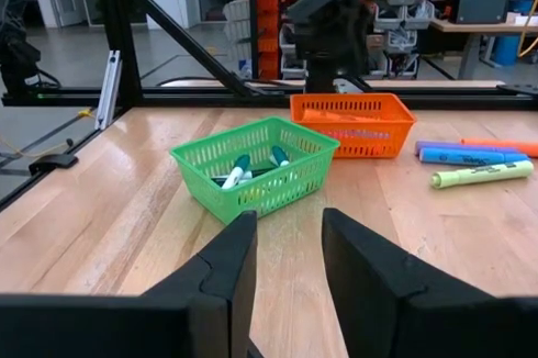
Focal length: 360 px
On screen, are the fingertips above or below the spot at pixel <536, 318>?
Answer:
above
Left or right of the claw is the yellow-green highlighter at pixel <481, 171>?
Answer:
right
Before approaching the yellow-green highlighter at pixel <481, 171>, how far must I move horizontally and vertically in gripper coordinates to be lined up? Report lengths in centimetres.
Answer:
24.3 centimetres right; 9.0 centimetres down
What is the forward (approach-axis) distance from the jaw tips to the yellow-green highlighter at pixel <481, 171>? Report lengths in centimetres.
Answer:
around 26.7 centimetres
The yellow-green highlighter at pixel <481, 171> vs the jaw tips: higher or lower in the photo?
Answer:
higher
